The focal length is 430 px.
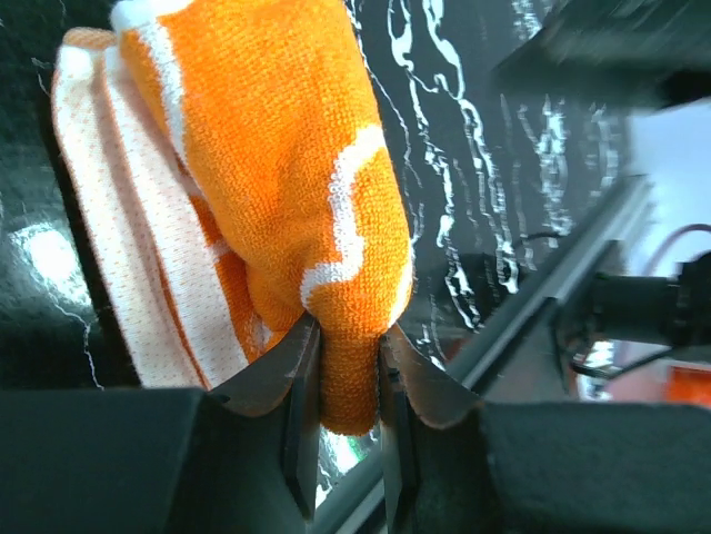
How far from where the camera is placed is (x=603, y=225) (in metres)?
0.479

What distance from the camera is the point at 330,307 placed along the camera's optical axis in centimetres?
11.5

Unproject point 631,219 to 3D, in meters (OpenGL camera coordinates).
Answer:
(0.356, 0.067, -0.556)

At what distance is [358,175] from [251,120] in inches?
1.25

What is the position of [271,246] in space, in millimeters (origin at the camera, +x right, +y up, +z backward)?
(-24, 7, -120)

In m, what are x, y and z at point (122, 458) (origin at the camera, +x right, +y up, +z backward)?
(-0.017, -0.013, -0.031)

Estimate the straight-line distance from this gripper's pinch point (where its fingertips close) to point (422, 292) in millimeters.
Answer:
104

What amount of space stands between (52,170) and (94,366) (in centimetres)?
5.9

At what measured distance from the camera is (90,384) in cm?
13.0

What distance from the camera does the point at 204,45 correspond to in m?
0.112

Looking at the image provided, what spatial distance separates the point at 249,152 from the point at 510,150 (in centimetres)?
25.6

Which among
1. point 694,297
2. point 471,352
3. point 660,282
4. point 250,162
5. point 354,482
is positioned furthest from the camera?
point 660,282

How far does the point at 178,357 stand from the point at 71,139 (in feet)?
0.236

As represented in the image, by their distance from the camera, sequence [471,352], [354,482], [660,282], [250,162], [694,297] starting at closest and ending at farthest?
1. [250,162]
2. [354,482]
3. [471,352]
4. [694,297]
5. [660,282]

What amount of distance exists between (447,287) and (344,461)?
0.116 meters

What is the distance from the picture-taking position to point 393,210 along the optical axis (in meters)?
0.118

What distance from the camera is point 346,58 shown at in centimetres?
11.7

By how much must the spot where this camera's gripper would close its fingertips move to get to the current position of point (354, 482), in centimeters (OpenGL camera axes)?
(0.1, -8.5, -6.3)

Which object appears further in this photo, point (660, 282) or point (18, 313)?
point (660, 282)

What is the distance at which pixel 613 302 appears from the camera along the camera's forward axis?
1.308 ft

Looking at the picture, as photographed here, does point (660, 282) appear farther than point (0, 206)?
Yes

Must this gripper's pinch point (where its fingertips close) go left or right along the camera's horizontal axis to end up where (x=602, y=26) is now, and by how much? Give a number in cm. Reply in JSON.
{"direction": "right", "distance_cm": 7.2}

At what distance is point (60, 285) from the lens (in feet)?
0.409

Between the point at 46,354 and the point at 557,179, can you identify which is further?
the point at 557,179

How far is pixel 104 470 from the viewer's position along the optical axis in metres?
0.030

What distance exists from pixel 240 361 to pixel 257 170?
0.063 metres

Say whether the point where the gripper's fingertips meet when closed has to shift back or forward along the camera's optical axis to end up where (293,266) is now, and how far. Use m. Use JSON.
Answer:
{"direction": "back", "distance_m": 0.029}
